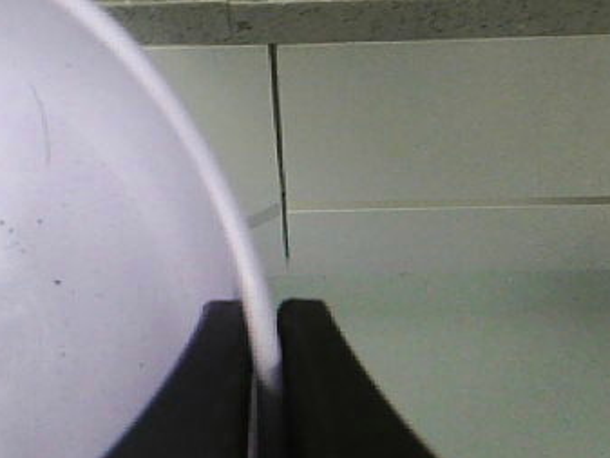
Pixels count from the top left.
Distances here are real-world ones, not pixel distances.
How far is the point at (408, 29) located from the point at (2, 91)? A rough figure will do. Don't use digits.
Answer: twenty-seven centimetres
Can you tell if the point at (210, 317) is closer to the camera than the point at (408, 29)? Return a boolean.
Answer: true
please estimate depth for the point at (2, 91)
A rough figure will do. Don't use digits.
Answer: fourteen centimetres
